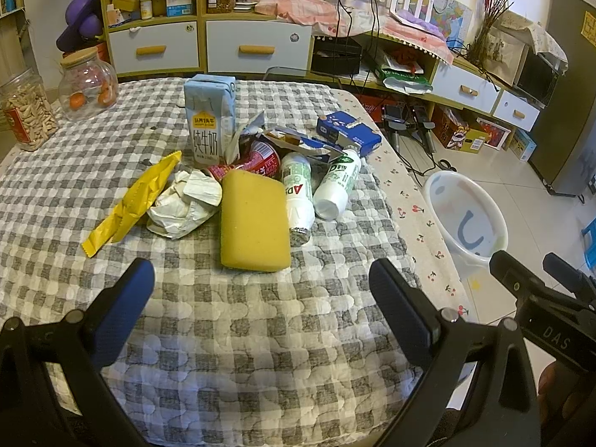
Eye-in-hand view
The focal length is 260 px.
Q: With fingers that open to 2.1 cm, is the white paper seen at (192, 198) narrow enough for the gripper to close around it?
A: no
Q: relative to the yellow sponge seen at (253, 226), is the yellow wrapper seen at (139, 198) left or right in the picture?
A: left
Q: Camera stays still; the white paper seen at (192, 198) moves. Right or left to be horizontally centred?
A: right
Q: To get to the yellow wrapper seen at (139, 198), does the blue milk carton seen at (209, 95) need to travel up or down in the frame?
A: down
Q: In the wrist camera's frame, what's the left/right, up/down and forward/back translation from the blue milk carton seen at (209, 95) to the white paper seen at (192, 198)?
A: 0.8 cm left, 10.5 cm down, 2.4 cm back
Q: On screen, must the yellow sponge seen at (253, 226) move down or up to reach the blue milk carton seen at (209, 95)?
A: up
